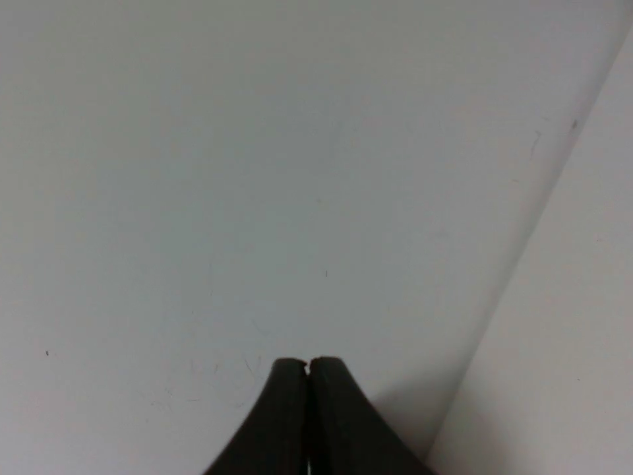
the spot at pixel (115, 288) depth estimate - 22.7 inches
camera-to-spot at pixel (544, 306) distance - 20.7 inches
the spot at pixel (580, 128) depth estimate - 22.5 inches
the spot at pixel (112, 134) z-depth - 20.9 inches
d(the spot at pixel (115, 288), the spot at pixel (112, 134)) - 5.9 inches
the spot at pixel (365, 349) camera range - 23.8 inches
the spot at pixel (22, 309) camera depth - 22.1 inches
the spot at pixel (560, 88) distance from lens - 22.2 inches
